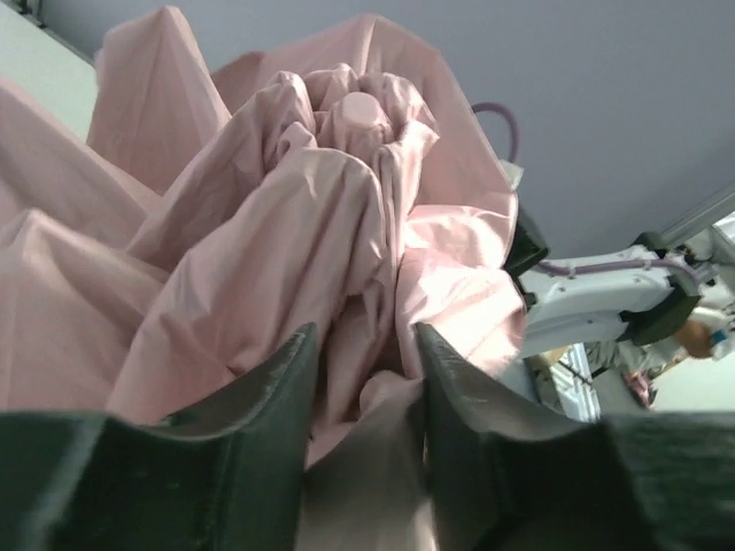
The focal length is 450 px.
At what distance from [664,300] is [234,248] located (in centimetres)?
45.9

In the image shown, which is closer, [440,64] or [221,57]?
[440,64]

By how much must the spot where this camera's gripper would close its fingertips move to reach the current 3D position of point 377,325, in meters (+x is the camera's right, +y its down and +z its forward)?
(0.004, 0.001, 0.003)

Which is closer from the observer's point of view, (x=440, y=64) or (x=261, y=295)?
(x=261, y=295)

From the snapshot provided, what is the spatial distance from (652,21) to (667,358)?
4.096 feet

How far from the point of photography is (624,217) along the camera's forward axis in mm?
746

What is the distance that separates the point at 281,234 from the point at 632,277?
0.413m

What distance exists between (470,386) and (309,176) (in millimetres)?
93

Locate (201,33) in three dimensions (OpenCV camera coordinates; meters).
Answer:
(-0.263, -0.366, 0.694)

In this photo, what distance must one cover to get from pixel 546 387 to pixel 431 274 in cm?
83.3

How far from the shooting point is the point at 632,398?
119.52 inches

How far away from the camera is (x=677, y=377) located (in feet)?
10.164

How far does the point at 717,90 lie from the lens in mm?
611

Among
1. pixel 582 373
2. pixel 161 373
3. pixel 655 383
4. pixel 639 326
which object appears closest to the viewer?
pixel 161 373

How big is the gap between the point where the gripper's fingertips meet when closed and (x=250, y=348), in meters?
0.041

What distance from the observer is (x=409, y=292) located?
152 mm

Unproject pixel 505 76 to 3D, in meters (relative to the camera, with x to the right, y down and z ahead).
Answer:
(0.195, -0.280, 0.647)

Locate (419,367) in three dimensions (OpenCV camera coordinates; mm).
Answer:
(14, 29, 131)

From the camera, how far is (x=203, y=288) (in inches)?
5.97

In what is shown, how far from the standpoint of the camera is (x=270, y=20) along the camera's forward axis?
664 millimetres

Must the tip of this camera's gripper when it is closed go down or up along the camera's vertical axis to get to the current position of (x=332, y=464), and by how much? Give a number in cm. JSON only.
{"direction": "down", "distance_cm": 3.3}

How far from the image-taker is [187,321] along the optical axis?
0.499 ft

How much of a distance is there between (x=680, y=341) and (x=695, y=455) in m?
1.638

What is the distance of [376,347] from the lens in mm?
151

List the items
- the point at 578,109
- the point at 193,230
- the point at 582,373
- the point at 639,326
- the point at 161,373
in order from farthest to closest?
the point at 582,373 > the point at 578,109 > the point at 639,326 > the point at 193,230 > the point at 161,373

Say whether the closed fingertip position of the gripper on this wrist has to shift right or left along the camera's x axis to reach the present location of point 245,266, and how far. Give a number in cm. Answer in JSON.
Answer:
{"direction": "left", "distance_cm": 4.2}
